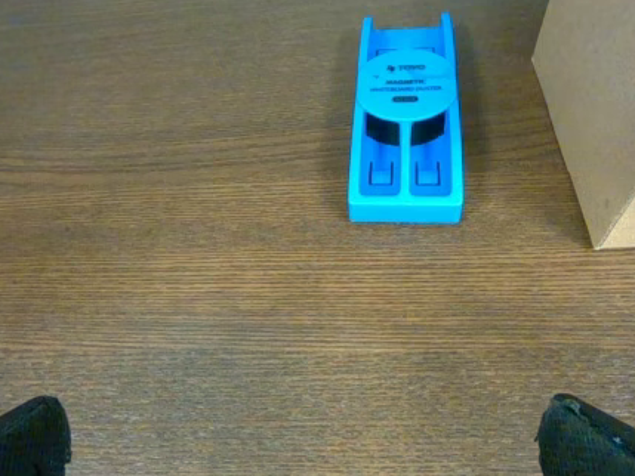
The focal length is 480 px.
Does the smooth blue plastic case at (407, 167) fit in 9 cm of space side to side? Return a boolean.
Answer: True
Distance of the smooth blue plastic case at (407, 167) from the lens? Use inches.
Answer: 8.9 in
